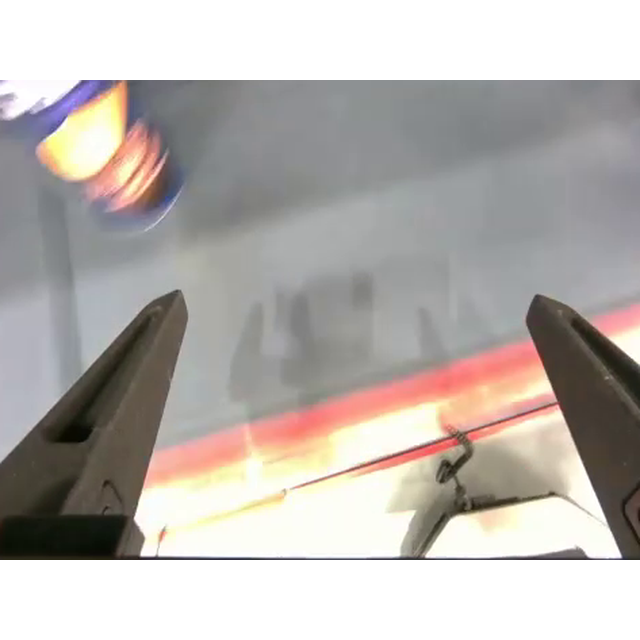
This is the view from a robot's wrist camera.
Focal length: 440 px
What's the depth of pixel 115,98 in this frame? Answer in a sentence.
That's 244 mm.
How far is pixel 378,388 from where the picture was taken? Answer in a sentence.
It's roughly 271 mm from the lens.
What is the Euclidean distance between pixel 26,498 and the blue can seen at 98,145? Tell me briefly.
Straight line: 236 mm.
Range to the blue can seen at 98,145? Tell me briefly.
Close to 252 mm.
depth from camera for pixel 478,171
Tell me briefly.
Around 321 mm.
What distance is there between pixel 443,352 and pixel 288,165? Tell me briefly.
Best guess: 178 mm.
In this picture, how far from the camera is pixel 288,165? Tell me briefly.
Maybe 334 mm.
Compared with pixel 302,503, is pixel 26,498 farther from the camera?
no
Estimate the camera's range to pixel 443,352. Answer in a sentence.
The camera is 275 mm from pixel 443,352.
